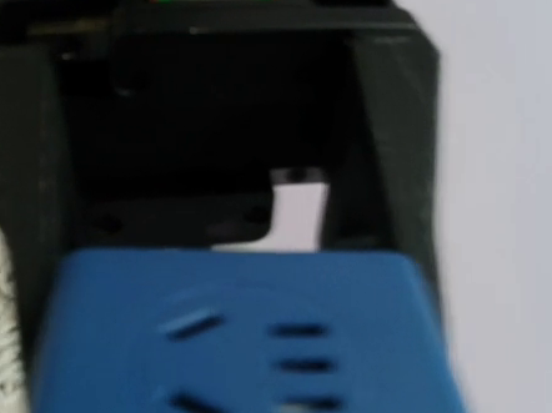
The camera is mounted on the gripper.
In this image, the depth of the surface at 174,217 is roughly 15.5 centimeters.
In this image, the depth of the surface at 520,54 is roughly 74.2 centimeters.
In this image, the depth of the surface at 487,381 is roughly 67.3 centimeters.
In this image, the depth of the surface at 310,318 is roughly 8.9 centimeters.
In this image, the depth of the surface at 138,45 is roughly 12.3 centimeters.
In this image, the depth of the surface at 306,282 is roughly 9.5 centimeters.
